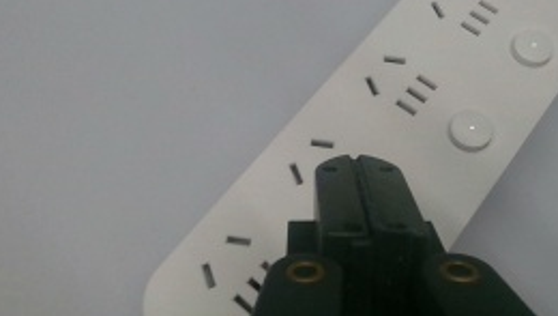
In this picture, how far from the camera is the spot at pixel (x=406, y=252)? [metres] It's 0.075 metres away.
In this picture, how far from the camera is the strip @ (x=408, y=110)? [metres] It's 0.155 metres away.
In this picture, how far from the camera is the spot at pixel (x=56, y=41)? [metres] It's 0.210 metres away.
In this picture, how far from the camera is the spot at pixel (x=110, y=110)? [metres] It's 0.196 metres away.
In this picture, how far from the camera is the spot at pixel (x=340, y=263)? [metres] It's 0.074 metres away.
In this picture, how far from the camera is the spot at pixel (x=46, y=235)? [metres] It's 0.178 metres away.
